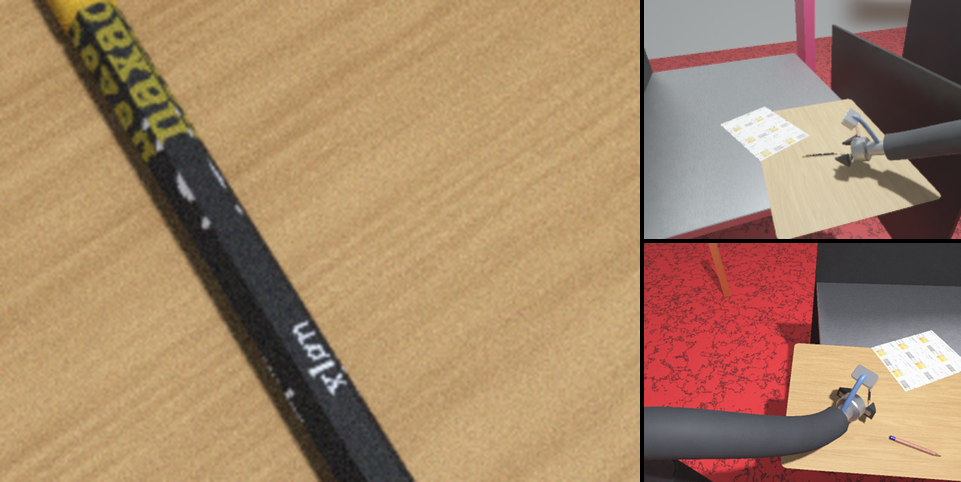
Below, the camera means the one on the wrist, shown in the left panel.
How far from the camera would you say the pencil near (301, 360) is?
16.7 centimetres
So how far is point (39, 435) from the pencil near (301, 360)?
3.0 centimetres
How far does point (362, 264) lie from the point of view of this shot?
18.3 centimetres
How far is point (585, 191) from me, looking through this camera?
19.0 centimetres
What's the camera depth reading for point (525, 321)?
18.0 centimetres
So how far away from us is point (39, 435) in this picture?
16.8 centimetres
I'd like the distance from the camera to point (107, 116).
19.2 centimetres
